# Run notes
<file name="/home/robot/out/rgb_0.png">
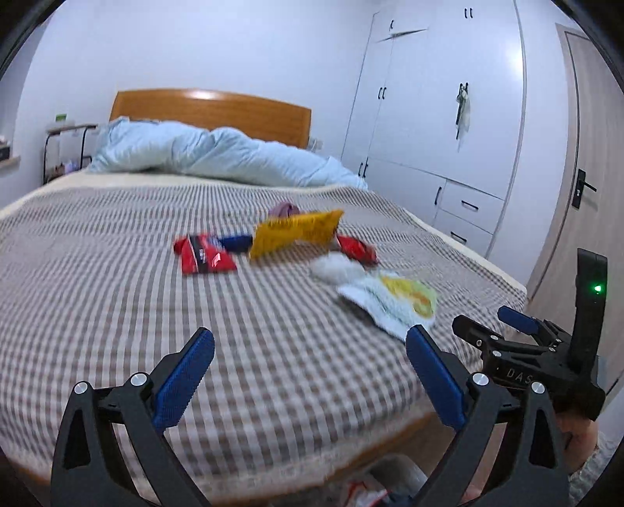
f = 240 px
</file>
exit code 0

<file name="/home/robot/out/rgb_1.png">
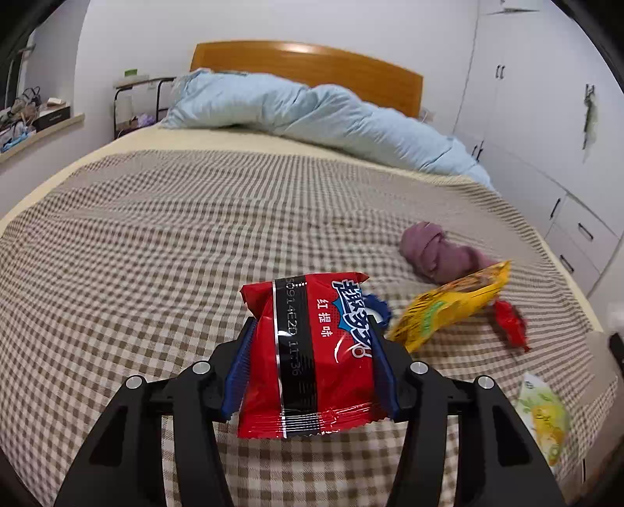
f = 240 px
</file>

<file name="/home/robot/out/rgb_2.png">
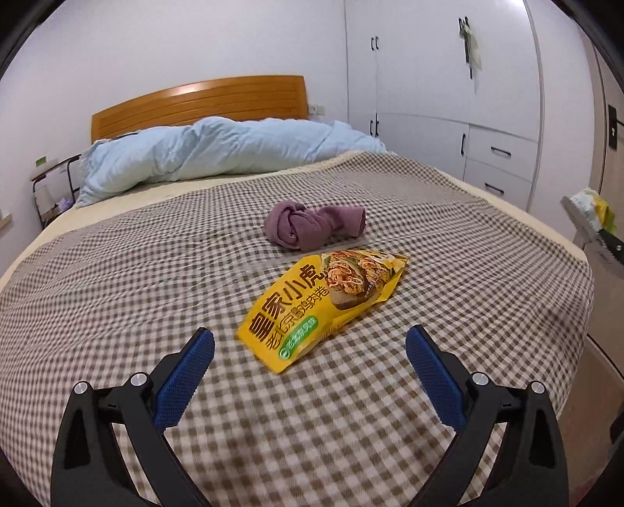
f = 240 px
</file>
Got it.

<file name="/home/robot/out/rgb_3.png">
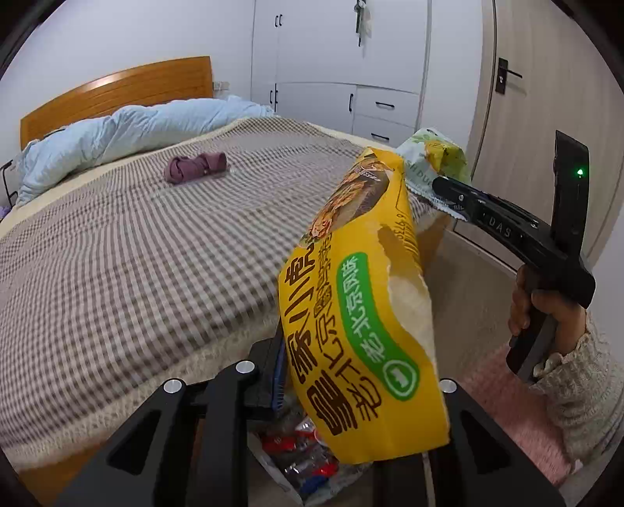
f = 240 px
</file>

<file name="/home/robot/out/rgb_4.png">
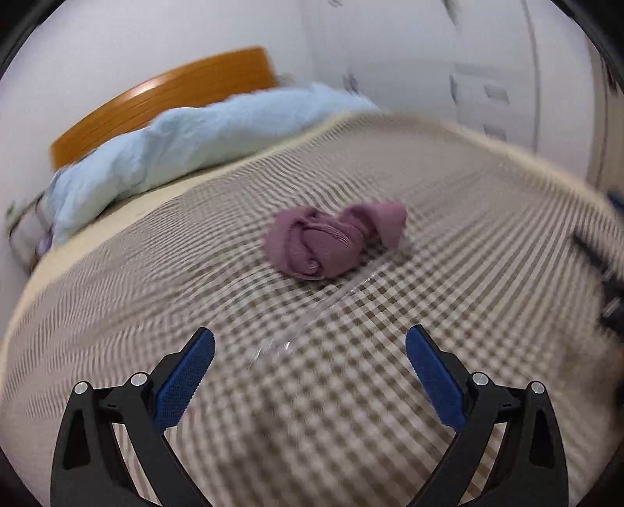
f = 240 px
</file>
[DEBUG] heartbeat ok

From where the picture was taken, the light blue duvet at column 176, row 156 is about 0.55 m away.
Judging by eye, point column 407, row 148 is 0.48 m from the camera.
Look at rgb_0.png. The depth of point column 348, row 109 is 2.06 m.
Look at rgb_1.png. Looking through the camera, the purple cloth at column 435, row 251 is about 0.27 m away.
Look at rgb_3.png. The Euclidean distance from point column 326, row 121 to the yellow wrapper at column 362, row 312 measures 1.71 m.
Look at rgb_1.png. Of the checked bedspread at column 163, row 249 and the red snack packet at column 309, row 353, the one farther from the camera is the checked bedspread.
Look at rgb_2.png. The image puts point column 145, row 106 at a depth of 1.17 m.
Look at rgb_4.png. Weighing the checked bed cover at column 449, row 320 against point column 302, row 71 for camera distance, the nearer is the checked bed cover at column 449, row 320.
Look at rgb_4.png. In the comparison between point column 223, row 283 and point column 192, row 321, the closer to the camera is point column 192, row 321.
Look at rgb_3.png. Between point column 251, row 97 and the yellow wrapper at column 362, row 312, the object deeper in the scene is point column 251, row 97.
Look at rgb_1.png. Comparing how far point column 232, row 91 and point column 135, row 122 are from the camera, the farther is point column 135, row 122.
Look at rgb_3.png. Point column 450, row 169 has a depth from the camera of 0.22 m.
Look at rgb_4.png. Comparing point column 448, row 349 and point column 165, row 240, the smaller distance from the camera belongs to point column 448, row 349.
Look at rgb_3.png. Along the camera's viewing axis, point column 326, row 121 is 1.45 m out.
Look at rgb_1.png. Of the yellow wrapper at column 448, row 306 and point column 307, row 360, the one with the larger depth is the yellow wrapper at column 448, row 306.
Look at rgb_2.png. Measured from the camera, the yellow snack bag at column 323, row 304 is 0.20 m away.
